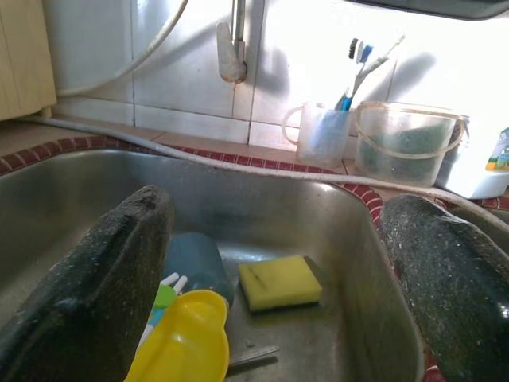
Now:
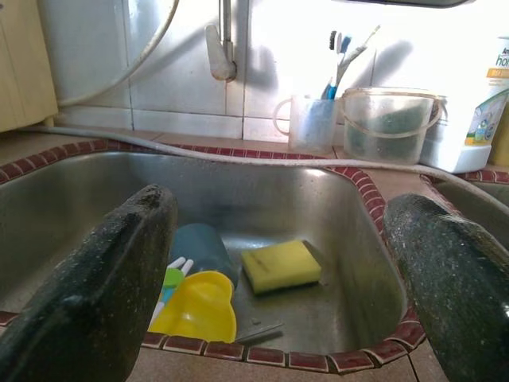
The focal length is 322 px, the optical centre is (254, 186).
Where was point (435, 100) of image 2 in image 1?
[457, 120]
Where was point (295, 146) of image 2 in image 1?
[303, 156]
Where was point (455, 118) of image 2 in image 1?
[476, 140]
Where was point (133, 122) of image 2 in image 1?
[134, 117]
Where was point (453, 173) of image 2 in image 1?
[470, 199]
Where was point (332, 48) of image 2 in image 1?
[351, 57]
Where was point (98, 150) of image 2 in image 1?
[95, 147]
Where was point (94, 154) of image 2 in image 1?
[90, 151]
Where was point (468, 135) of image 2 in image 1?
[490, 160]
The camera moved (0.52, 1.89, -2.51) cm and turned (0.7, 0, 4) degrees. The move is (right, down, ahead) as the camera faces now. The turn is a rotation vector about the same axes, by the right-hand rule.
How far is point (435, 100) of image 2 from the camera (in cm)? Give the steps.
Match in image 1: (457, 120)
Lens distortion: small
With the camera's turn undone = (457, 120) rotated by (-0.7, 0, -4) degrees = (452, 110)
Shift in x = 452 - 435 = 17 px
Pixels from centre = 452 - 254 = 198 px
Depth = (focal length * move right - pixels from centre * move ahead) / shift = (322 * 0.52 - 198 * (-2.51)) / 17 = (167.44 - (-496.98)) / 17 = 664.42 / 17 = 39.1 cm
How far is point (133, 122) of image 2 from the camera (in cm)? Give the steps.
Match in image 1: (134, 117)
Lens distortion: small
With the camera's turn undone = (134, 117) rotated by (-0.7, 0, -4) degrees = (130, 130)
Shift in y = 130 - 122 = 8 px, too small to triangulate
Depth by eye ≈ 53.8 cm
